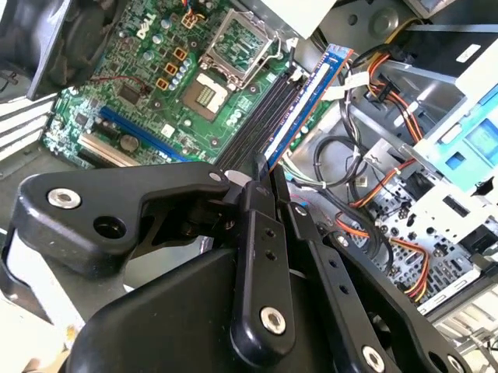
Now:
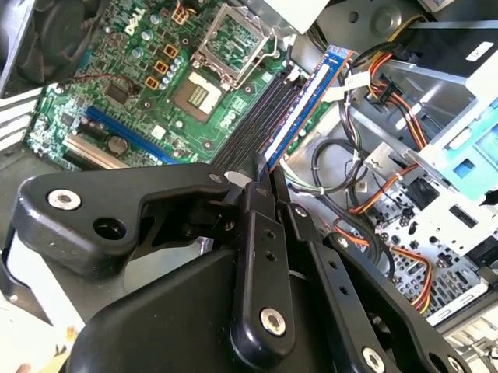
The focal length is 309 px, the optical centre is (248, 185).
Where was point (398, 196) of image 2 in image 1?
[397, 190]
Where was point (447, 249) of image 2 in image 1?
[443, 239]
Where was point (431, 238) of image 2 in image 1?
[428, 230]
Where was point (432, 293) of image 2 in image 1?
[428, 280]
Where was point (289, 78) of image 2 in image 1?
[292, 78]
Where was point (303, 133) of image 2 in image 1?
[305, 130]
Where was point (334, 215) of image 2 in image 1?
[336, 209]
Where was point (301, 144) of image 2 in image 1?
[304, 141]
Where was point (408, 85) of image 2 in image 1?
[405, 84]
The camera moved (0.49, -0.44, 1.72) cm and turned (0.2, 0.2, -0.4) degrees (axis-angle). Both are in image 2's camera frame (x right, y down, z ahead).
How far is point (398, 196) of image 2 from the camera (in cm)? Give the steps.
In image 1: (397, 190)
Lens distortion: small
Without the rotation = (397, 190) rotated by (-0.2, -0.2, 0.4) degrees = (396, 192)
Parallax in y = 192 - 196 = -4 px, too small to triangulate
Depth ≈ 38.2 cm
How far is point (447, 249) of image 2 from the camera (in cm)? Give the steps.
In image 1: (443, 239)
Lens distortion: small
Without the rotation = (443, 239) rotated by (-0.2, -0.2, 0.4) degrees = (441, 241)
Parallax in y = 241 - 249 = -8 px, too small to triangulate
Depth ≈ 29.3 cm
